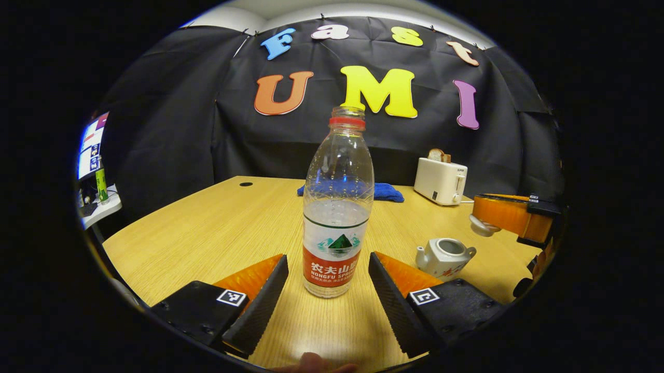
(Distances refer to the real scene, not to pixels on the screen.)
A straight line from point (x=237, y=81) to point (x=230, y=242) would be 90.8 cm long.
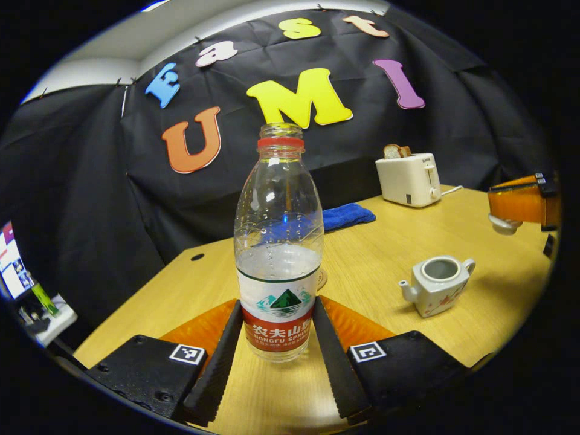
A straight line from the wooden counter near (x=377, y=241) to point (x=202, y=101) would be 87.1 cm long.
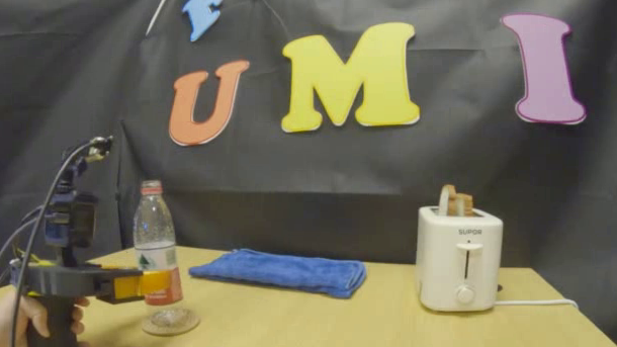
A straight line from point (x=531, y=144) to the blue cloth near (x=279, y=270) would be 59.1 cm long.
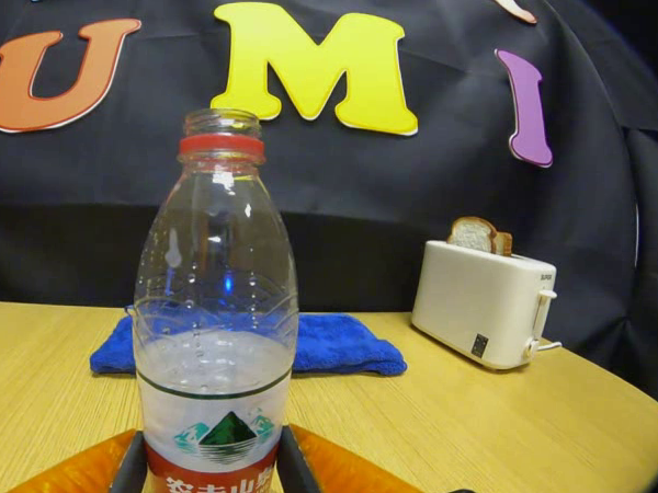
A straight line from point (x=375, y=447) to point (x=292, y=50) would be 59.8 cm long.
